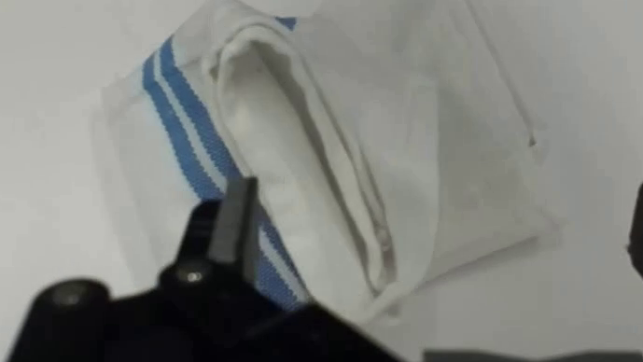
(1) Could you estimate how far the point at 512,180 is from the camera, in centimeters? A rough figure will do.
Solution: 32cm
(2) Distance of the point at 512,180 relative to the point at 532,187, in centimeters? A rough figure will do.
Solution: 1cm
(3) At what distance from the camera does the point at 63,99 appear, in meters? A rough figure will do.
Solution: 0.35m
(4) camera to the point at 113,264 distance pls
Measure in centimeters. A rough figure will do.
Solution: 35cm
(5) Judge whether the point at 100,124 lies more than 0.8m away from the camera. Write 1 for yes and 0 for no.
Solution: 0
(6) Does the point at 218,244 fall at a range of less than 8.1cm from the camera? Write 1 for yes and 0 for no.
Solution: 0
